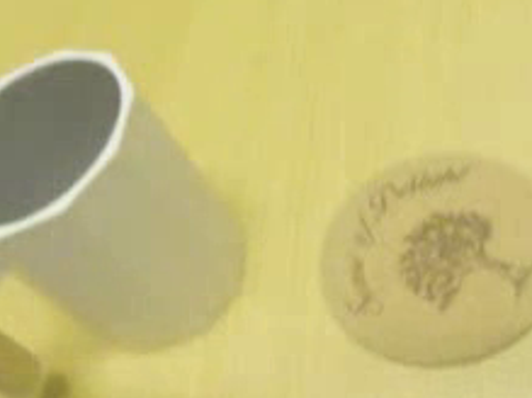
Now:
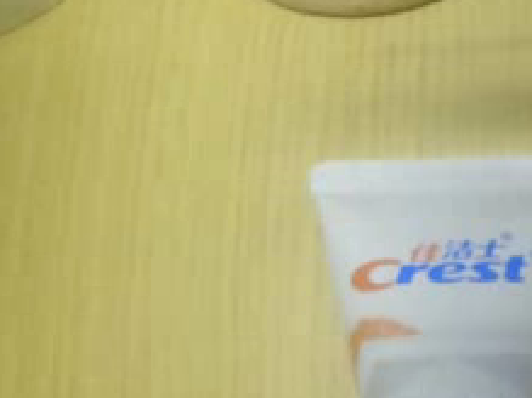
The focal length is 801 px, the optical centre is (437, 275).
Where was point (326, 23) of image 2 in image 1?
[408, 369]
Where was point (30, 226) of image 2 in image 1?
out of view
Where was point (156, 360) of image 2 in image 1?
out of view
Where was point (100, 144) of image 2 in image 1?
out of view
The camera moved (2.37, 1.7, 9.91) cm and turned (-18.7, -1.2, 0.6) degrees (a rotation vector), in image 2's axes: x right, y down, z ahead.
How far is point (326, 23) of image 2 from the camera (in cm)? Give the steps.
In image 1: (408, 369)
Lens distortion: too large to triangulate
Depth by eye ≈ 19.7 cm
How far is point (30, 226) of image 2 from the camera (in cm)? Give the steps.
In image 1: out of view, so can't triangulate
Depth by eye ≈ 20.5 cm
